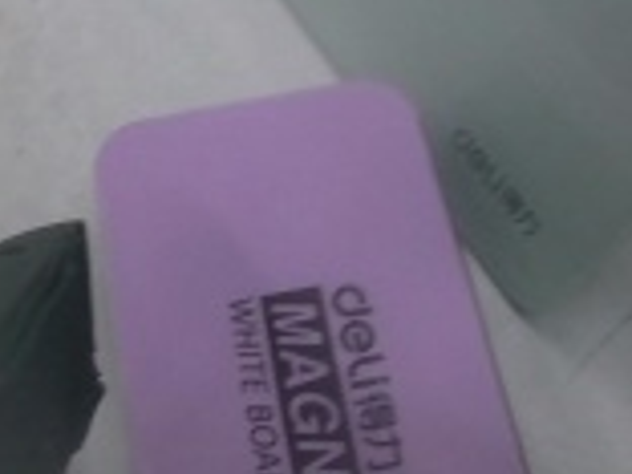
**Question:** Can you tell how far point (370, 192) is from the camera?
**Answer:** 13 cm

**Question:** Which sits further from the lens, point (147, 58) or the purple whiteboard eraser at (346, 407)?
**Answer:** point (147, 58)

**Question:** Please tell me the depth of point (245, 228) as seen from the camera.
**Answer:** 13 cm

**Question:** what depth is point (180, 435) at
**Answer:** 11 cm

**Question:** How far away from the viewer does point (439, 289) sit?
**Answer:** 12 cm

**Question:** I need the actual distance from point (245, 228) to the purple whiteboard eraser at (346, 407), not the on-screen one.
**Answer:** 3 cm

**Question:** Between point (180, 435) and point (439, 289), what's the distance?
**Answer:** 4 cm

